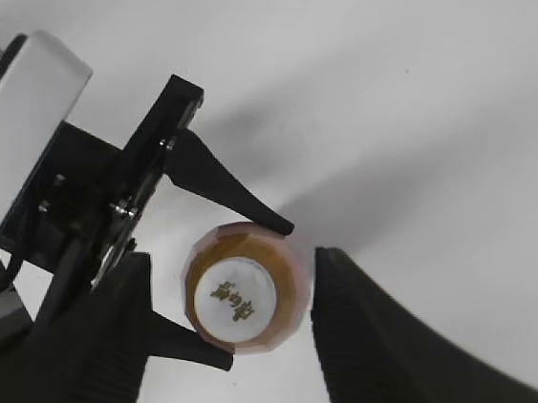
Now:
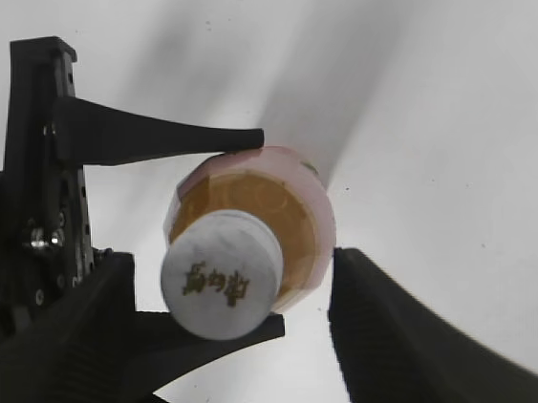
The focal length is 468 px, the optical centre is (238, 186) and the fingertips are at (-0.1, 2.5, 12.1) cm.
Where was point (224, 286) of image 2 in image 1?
[237, 305]
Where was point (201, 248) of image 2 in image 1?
[238, 275]
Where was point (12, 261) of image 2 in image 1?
[98, 211]
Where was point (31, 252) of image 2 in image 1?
[109, 212]
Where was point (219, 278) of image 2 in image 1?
[237, 299]
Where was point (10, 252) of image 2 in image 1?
[101, 205]
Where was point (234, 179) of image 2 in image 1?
[263, 245]
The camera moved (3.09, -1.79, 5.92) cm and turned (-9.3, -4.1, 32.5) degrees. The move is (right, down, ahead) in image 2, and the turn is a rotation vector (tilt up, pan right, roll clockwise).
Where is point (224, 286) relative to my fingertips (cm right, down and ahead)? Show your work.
In image 1: (237, 305)
Lens distortion: small
Corrected for the turn = (237, 305) rotated by (9.3, 4.1, -32.5) degrees = (311, 204)
Disparity in x = 311 - 224 = 87 px
Pixels from centre = 311 - 238 = 73 px
Depth = (focal length × move right - pixels from centre × move ahead) / disparity = (468 × 3.09 - 73 × 5.92) / 87 = (1446.12 - 432.16) / 87 = 1013.96 / 87 = 11.7 cm
Right of the camera = (x - centre x) × depth / focal length = (224 - 238) × 11.7 / 468 = -0.3 cm
Down from the camera = (y - centre y) × depth / focal length = (286 - 186) × 11.7 / 468 = 2.5 cm
From the fingertips = (right, down, depth) - fingertips = (-0.3, 2.5, 11.7) - (-0.1, 2.5, 12.1) = (-0.2, 0.0, -0.4) cm
Would closing now pinch that exact spot? yes
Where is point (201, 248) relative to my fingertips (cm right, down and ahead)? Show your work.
In image 1: (238, 275)
Lens distortion: small
Corrected for the turn = (238, 275) rotated by (9.3, 4.1, -32.5) degrees = (296, 179)
Disparity in x = 296 - 201 = 95 px
Pixels from centre = 296 - 238 = 58 px
Depth = (focal length × move right - pixels from centre × move ahead) / disparity = (468 × 3.09 - 58 × 5.92) / 95 = (1446.12 - 343.36) / 95 = 1102.76 / 95 = 11.6 cm
Right of the camera = (x - centre x) × depth / focal length = (201 - 238) × 11.6 / 468 = -0.9 cm
Down from the camera = (y - centre y) × depth / focal length = (248 - 186) × 11.6 / 468 = 1.5 cm
From the fingertips = (right, down, depth) - fingertips = (-0.9, 1.5, 11.6) - (-0.1, 2.5, 12.1) = (-0.8, -1.0, -0.5) cm
Would closing now pinch that exact spot? maybe
